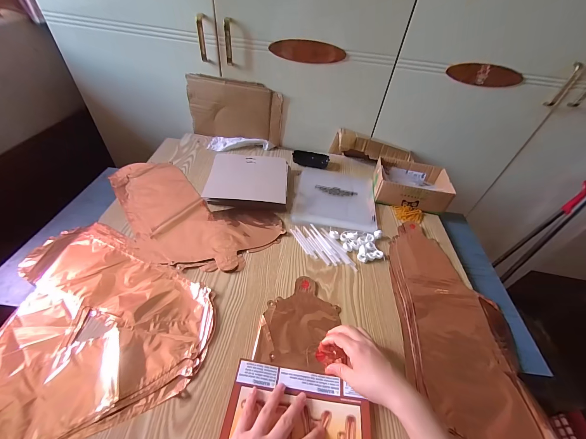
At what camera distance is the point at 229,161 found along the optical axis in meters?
0.696

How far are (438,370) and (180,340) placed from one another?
41.0cm

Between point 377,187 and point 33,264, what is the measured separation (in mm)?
764

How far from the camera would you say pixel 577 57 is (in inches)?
25.20

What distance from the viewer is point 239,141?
820 mm

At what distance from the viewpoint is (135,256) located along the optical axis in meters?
0.502

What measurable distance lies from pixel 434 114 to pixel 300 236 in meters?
0.623

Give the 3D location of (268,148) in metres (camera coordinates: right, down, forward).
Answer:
(-0.079, -0.231, 0.828)

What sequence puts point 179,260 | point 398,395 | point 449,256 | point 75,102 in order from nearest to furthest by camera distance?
1. point 398,395
2. point 179,260
3. point 449,256
4. point 75,102

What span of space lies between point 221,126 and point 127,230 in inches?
17.48

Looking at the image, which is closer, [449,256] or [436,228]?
[449,256]

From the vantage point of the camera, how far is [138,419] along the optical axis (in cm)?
33.3

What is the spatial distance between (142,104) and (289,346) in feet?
3.531

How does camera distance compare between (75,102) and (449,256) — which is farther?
(75,102)

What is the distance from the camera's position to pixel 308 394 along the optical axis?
1.198 ft

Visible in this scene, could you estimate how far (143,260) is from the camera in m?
0.492

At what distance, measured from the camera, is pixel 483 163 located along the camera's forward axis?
2.869 ft

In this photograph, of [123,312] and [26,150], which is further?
[26,150]

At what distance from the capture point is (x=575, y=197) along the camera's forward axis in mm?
855

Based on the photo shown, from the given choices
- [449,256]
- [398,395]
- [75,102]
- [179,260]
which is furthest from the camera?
[75,102]

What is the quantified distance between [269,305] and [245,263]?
10.3cm

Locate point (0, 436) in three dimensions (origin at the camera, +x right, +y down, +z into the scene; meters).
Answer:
(-0.354, 0.264, 0.309)

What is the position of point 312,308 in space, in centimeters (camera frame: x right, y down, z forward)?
(3.4, 16.0, 45.7)
